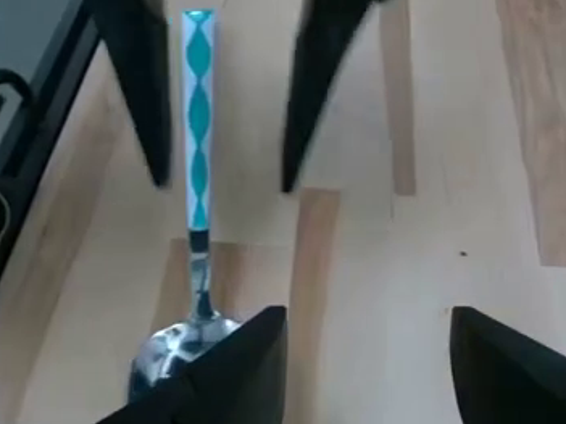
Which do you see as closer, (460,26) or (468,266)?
(468,266)

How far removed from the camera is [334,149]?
8.28 inches

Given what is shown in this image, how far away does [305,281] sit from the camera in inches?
7.02

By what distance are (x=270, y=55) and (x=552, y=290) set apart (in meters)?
0.155

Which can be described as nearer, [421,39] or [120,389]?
[120,389]

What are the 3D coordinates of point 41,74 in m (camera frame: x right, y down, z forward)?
(-0.103, -0.058, 0.235)

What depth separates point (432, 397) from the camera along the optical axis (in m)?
0.155

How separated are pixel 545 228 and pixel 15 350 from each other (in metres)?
0.186

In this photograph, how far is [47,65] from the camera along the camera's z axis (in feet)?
0.782

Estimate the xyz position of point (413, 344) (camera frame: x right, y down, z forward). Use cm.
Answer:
(4.2, 4.3, 16.4)

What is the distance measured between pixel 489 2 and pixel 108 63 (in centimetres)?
18.6

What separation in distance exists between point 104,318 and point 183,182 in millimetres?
58

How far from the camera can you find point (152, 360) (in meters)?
0.155

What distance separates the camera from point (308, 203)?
19.6 centimetres

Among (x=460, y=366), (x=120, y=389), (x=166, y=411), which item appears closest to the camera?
(x=166, y=411)

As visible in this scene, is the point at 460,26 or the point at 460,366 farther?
the point at 460,26

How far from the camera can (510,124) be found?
8.43 inches

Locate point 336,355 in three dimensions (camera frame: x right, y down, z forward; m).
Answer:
(0.017, 0.046, 0.163)

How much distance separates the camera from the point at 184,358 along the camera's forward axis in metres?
0.152

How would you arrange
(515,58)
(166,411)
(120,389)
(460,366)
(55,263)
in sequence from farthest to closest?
(515,58)
(55,263)
(120,389)
(460,366)
(166,411)

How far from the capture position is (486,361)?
3.27 inches

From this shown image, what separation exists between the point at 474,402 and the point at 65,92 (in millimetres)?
207

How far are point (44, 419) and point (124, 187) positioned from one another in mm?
85
